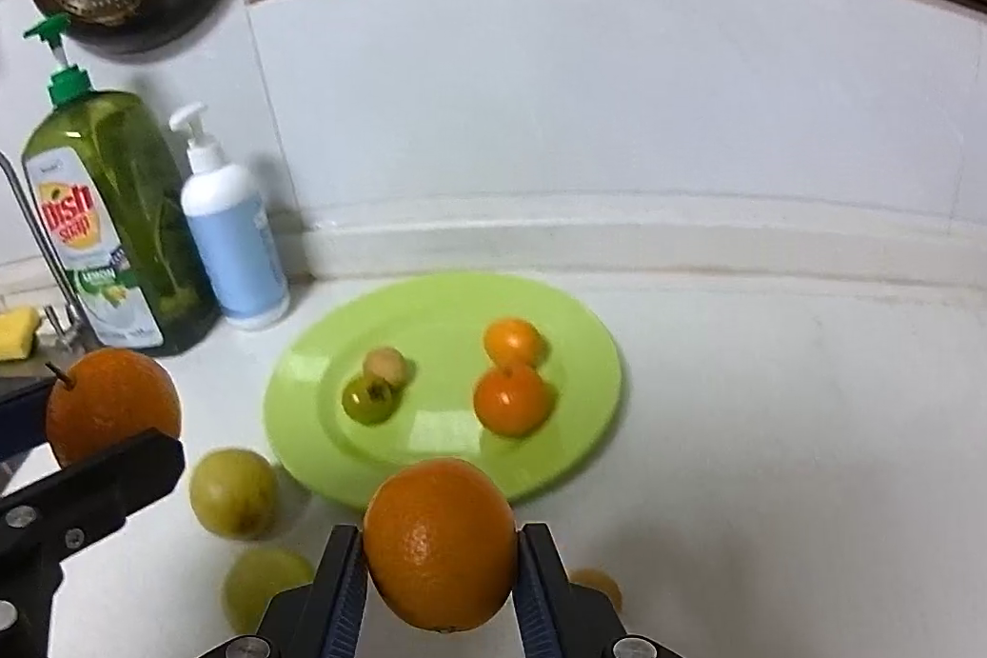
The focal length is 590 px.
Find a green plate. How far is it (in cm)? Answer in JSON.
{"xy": [438, 318], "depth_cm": 42.2}
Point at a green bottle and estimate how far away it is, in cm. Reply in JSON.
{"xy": [105, 181], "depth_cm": 35.3}
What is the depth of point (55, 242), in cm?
38.7
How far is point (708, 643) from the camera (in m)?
0.221
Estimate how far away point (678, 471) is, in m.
0.298
